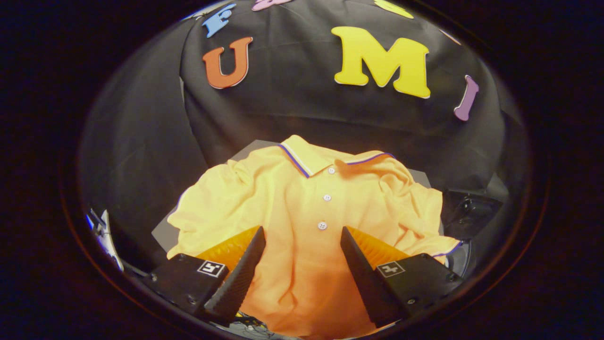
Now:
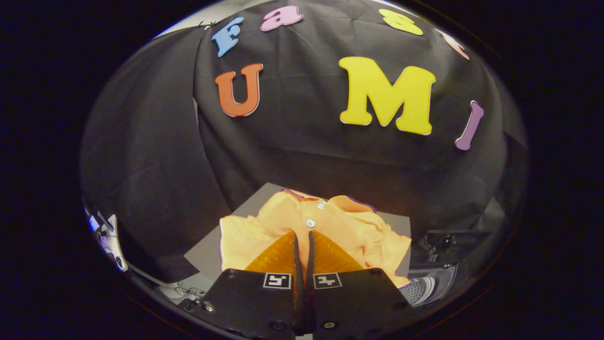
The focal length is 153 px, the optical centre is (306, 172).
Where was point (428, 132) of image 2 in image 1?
[427, 96]
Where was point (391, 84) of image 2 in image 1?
[386, 50]
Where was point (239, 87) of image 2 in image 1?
[227, 60]
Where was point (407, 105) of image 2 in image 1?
[404, 69]
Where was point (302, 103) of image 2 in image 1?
[293, 67]
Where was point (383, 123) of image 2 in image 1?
[380, 84]
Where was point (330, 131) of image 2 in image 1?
[324, 93]
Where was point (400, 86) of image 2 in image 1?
[395, 52]
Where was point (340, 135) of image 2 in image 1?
[335, 97]
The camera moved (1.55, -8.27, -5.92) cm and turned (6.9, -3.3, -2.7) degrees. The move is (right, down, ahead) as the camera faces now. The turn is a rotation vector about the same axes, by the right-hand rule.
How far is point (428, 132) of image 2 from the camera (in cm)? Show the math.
Same point in image 1: (427, 96)
Lens distortion: too large to triangulate
Depth ≈ 41.9 cm
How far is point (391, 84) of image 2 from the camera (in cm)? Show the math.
Same point in image 1: (386, 50)
Lens distortion: too large to triangulate
Depth ≈ 37.1 cm
